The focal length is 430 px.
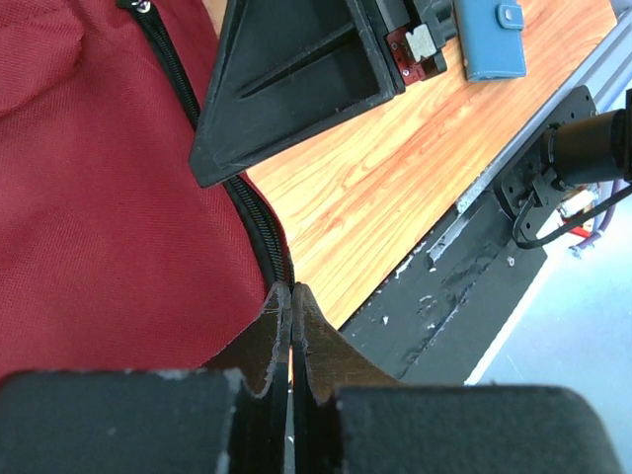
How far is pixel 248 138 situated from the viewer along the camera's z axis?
0.501 ft

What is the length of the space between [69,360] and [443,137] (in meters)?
0.313

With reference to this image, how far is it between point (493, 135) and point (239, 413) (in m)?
0.417

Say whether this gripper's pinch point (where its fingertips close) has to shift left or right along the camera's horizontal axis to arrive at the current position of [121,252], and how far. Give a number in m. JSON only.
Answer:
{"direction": "left", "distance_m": 0.083}

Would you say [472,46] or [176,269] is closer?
[176,269]

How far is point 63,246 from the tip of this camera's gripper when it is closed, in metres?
0.112

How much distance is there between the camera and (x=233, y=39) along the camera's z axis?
14.0cm

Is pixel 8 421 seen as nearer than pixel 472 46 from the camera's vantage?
Yes

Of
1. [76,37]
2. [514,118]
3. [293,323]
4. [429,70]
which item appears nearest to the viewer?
[293,323]

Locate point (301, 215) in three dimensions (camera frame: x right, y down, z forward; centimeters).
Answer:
(-1.0, -1.4, 28.4)

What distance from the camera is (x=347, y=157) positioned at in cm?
30.6

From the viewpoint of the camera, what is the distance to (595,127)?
0.388 m

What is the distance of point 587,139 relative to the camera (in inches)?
15.45

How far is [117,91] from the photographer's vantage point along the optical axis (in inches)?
7.84

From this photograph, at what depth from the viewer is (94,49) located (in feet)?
0.638

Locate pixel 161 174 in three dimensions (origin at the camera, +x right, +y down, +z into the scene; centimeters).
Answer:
(-7.5, -3.0, 20.3)

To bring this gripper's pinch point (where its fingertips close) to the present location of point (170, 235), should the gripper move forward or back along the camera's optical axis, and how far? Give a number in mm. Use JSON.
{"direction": "forward", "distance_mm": 56}

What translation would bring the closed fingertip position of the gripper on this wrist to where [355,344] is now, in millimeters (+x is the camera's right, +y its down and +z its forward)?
(36, 56, 151)

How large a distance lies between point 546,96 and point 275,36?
40.8 centimetres

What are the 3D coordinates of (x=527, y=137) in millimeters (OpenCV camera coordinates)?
(208, -98, 429)

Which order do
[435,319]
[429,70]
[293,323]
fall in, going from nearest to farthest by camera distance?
[293,323] < [429,70] < [435,319]

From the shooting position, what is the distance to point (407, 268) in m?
0.331

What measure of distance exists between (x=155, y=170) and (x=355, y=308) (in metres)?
0.167

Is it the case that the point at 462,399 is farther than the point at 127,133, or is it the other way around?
the point at 127,133

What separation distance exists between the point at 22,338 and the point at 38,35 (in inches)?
5.10

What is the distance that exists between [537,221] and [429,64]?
12.78 inches

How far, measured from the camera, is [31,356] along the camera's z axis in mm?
176
